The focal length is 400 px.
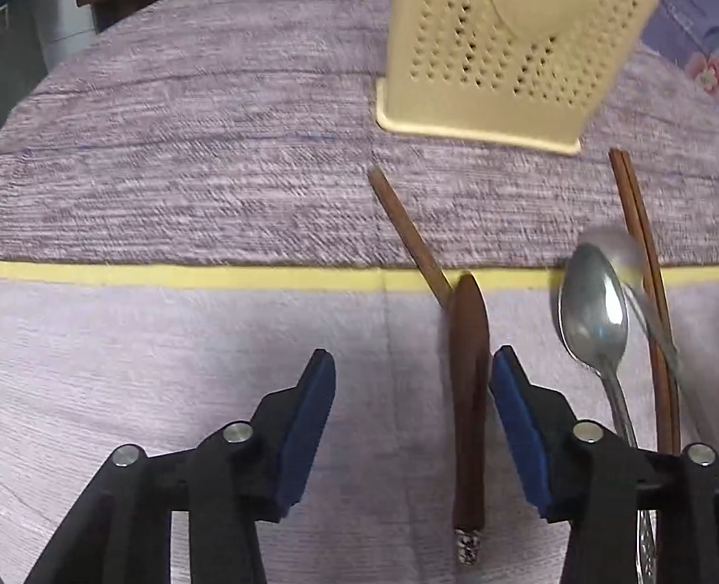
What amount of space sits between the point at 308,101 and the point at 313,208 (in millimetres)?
90

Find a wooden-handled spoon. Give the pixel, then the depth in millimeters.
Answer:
(469, 404), 130 millimeters

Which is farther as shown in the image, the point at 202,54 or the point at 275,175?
the point at 202,54

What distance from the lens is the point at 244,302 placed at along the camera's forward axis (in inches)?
6.15

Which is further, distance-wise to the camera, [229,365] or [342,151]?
[342,151]

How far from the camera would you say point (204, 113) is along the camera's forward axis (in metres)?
0.216

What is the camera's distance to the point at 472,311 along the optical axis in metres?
0.145

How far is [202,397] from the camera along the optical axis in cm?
13.5

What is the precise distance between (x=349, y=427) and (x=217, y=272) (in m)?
0.083

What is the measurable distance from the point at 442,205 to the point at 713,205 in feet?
0.735

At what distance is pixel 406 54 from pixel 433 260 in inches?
4.12

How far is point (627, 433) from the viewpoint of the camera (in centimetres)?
12.9

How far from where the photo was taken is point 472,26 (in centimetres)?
15.3

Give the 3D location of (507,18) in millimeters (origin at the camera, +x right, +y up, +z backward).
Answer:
(66, 127, -144)

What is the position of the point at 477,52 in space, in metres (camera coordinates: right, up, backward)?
(0.056, 0.119, -0.166)

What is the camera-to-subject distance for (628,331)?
15.5 centimetres

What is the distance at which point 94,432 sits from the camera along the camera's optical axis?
12.3cm

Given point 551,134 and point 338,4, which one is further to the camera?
point 338,4
